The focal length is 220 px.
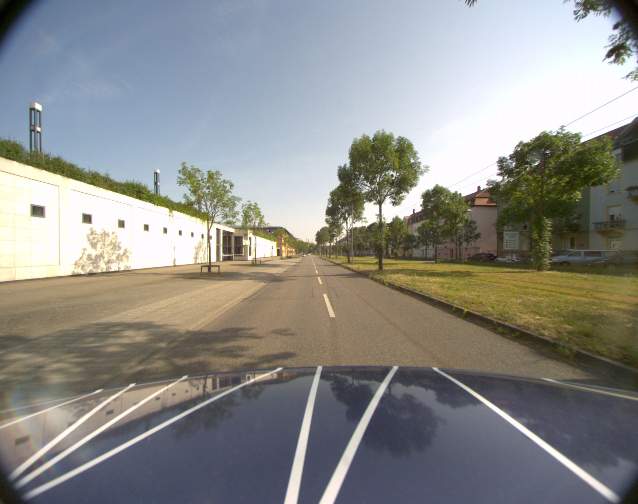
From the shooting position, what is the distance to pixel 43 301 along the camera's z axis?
7310mm

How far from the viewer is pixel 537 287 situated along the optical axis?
31.2 ft

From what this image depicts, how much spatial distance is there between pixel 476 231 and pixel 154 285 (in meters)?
58.2

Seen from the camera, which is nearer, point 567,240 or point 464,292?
point 464,292

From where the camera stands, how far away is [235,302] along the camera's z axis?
784 centimetres

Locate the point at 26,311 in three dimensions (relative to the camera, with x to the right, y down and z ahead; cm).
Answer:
(-806, 157, 615)

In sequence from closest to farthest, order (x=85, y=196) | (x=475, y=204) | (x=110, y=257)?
(x=85, y=196) < (x=110, y=257) < (x=475, y=204)

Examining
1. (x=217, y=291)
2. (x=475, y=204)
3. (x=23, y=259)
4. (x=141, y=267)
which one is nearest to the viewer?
(x=217, y=291)

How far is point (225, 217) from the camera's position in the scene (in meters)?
14.2

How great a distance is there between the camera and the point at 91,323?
17.5ft

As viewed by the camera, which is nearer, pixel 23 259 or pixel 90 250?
pixel 23 259

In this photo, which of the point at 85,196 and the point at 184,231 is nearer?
the point at 85,196

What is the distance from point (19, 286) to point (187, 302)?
9.27 metres

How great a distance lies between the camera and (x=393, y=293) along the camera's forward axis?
29.4 feet

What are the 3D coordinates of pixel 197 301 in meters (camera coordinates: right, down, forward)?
(-4.31, 1.65, 7.87)

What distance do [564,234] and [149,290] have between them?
4866cm

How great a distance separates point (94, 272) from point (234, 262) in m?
19.3

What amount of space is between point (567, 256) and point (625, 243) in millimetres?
11579

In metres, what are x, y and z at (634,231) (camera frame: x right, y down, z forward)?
(35.65, -2.60, 25.44)

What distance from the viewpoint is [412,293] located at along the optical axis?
799 cm

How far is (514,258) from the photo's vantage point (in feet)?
103

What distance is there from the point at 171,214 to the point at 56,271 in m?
10.7

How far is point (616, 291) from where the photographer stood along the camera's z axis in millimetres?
8420
